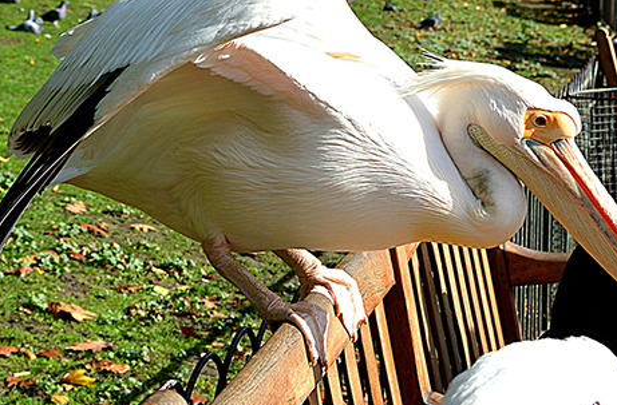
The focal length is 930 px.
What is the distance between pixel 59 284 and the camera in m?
4.71

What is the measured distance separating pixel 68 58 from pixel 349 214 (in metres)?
0.90

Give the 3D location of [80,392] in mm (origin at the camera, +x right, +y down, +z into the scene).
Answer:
(-884, 740, 3786)

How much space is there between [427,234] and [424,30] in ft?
35.8

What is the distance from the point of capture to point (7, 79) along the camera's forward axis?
868 cm

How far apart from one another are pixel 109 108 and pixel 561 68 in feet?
31.6

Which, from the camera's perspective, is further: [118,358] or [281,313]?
[118,358]

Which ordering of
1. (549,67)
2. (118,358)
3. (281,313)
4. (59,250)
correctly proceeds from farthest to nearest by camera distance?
(549,67), (59,250), (118,358), (281,313)

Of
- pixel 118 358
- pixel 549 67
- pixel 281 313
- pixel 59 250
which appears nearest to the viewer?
pixel 281 313

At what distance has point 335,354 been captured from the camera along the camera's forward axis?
6.95 feet

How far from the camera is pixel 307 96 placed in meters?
2.14

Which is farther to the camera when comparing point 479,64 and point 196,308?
point 196,308

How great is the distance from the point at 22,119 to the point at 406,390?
4.21ft

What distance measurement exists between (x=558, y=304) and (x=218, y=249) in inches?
40.0

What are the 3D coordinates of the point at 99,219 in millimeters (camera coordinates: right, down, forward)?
(-1233, 99, 5667)

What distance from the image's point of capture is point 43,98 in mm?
2496

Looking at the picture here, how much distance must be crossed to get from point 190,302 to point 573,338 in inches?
125

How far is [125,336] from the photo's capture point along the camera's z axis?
14.0ft

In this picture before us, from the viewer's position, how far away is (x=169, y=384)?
5.22 ft

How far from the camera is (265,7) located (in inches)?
78.6

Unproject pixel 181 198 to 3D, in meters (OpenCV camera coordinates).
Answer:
(-0.34, -0.01, 2.51)

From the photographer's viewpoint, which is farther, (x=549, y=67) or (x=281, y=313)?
(x=549, y=67)

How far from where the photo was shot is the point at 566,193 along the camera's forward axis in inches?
92.3
